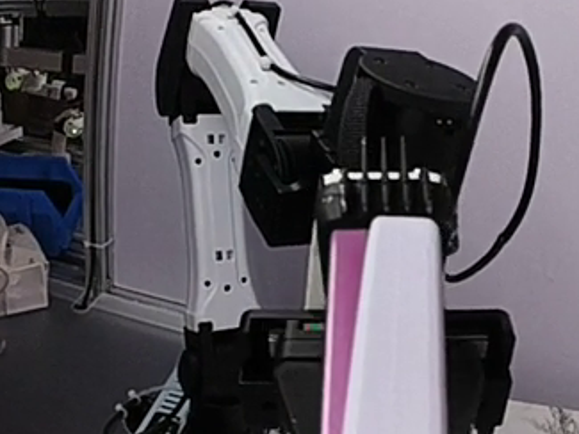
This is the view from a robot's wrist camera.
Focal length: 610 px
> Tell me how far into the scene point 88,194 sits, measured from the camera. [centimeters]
79 cm
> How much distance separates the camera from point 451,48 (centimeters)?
64 cm
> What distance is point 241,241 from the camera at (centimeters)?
55 cm
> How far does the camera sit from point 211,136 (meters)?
0.53 m
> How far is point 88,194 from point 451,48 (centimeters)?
49 cm
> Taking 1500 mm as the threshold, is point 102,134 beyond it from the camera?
no
